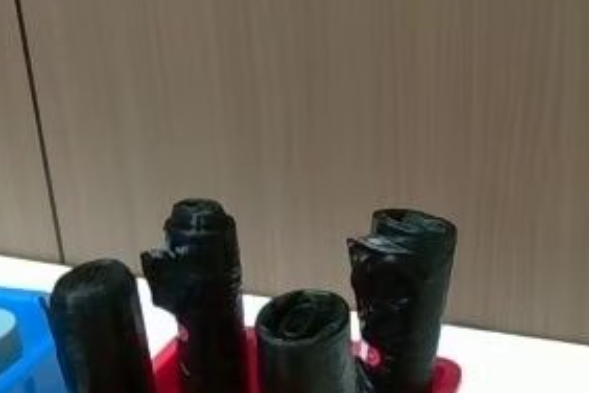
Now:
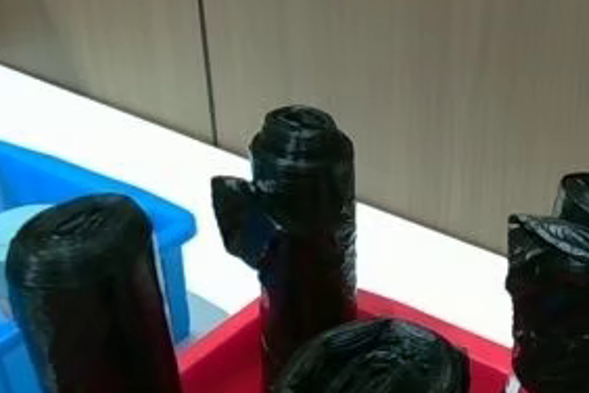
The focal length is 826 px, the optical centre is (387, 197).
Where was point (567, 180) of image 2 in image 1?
[376, 214]
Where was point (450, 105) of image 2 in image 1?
[267, 198]
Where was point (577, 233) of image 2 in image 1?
[388, 240]
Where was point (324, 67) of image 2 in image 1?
[160, 184]
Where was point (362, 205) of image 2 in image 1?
hidden
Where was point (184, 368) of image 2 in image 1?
out of view
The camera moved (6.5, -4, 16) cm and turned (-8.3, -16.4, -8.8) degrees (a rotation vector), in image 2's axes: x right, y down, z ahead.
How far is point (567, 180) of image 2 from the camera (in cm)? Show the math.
Match in image 1: (376, 214)
Lens distortion: small
With the camera's turn undone = (376, 214) rotated by (8.3, 16.4, 8.8) degrees = (625, 109)
Disparity in y = 109 - 180 = -71 px
Pixels from centre = 109 - 197 = -88 px
Depth = (focal length · move down - pixels from centre · move ahead) / disparity = (826 · (-4) - (-88) · 16) / (-71) = (-3304 - (-1408)) / (-71) = -1896 / (-71) = 26.7 cm
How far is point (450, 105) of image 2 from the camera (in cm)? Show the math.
Match in image 1: (267, 198)
Lens distortion: small
With the camera's turn undone = (267, 198) rotated by (8.3, 16.4, 8.8) degrees = (515, 77)
Disparity in x = 515 - 450 = 65 px
Pixels from centre = 515 - 387 = 128 px
Depth = (focal length · move right - pixels from centre · move ahead) / disparity = (826 · 6.5 - 128 · 16) / 65 = (5369 - 2048) / 65 = 3321 / 65 = 51.1 cm
